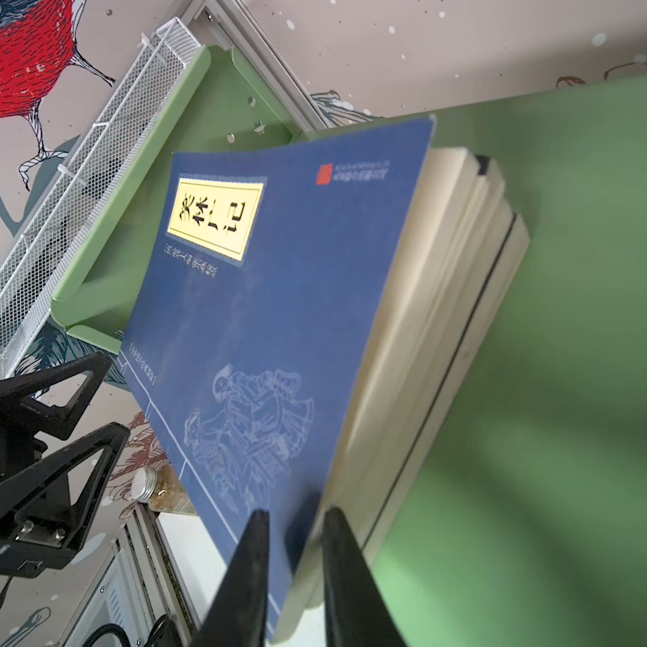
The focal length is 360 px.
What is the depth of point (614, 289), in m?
0.109
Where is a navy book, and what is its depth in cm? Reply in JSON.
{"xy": [248, 331], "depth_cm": 13.2}
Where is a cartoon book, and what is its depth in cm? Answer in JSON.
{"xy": [338, 252], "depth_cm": 10.3}
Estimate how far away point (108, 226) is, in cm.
21.5
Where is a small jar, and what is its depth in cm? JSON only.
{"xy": [158, 490], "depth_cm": 51.9}
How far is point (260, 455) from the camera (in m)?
0.112
